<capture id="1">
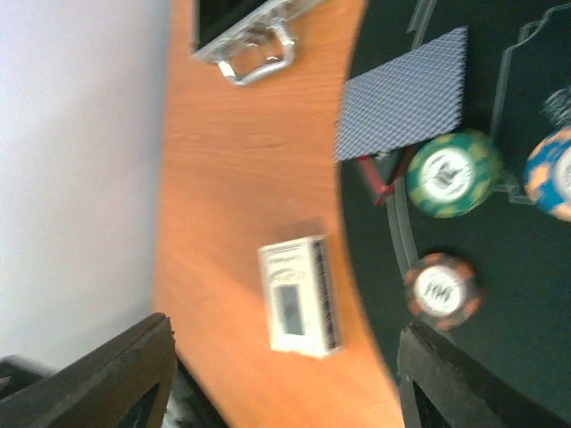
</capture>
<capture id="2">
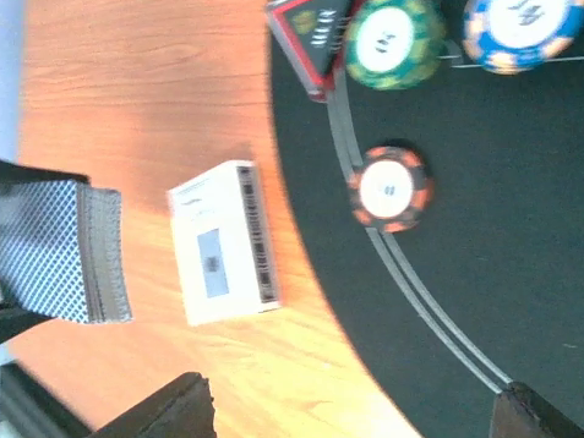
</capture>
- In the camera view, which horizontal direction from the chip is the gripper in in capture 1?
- left
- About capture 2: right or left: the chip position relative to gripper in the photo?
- right
